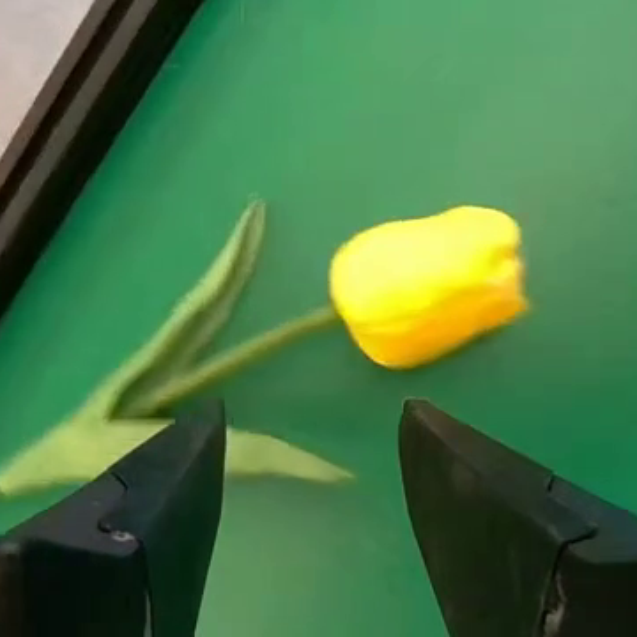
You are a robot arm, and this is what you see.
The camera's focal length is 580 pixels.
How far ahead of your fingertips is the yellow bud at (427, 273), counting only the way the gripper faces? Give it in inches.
about 1.6 inches
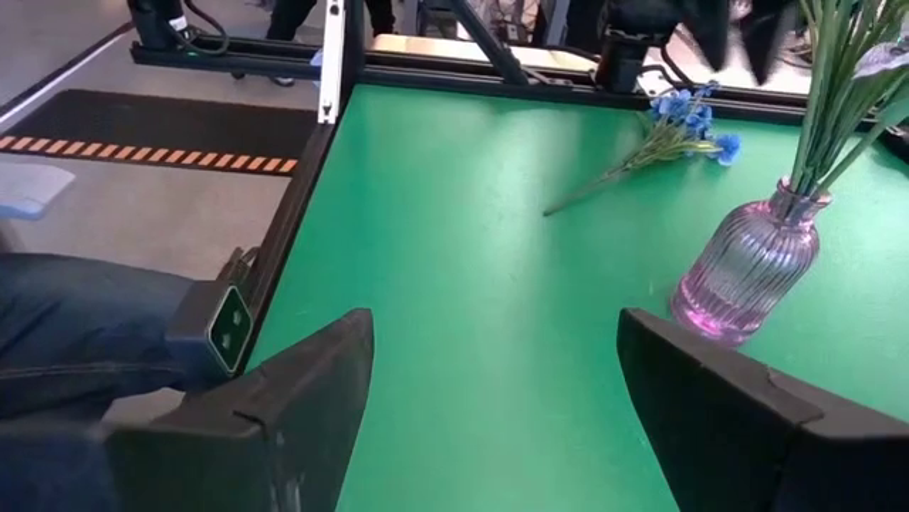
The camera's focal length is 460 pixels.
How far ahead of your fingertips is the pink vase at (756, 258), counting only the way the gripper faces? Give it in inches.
about 7.4 inches
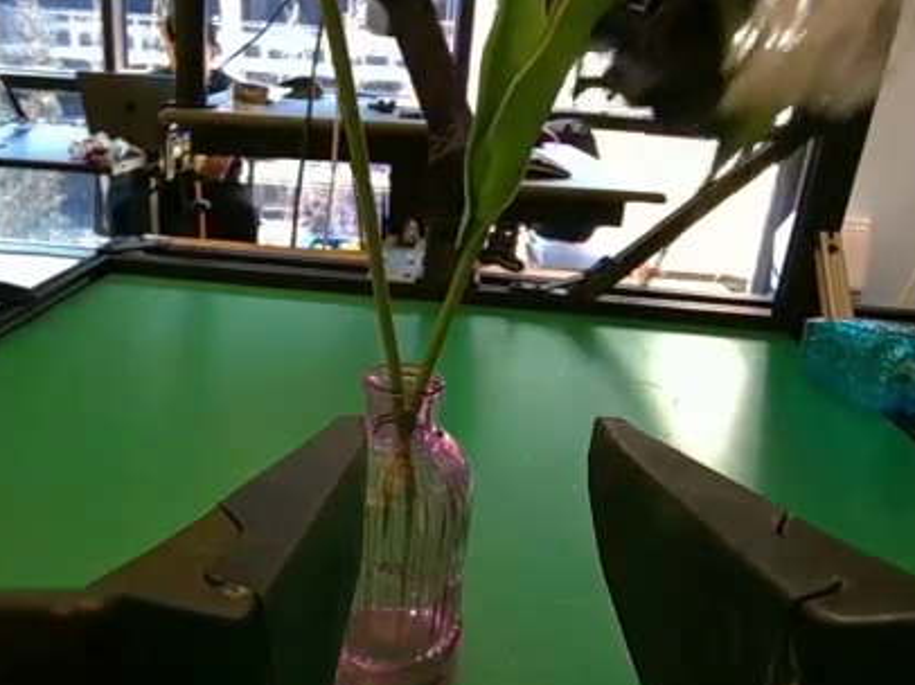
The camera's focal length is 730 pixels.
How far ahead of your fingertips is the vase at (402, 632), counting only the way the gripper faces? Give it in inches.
about 4.4 inches
